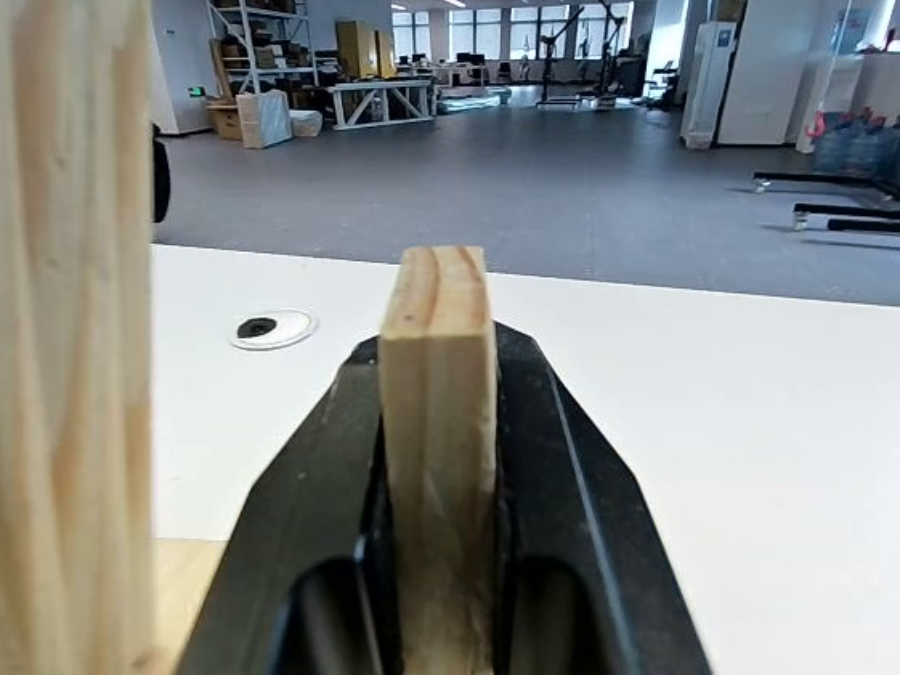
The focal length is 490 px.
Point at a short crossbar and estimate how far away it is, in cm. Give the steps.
Location: (441, 433)
Endpoints: (385, 460), (494, 460)
Apparent size = 494 - 385 = 109 px
Actual size ≈ 1.3 cm
Distance = focal length * actual size / apparent size = 490 * 1.3 / 109 = 5.8 cm
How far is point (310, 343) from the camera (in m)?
0.298
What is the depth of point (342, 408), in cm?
6.8
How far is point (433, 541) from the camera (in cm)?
5.9
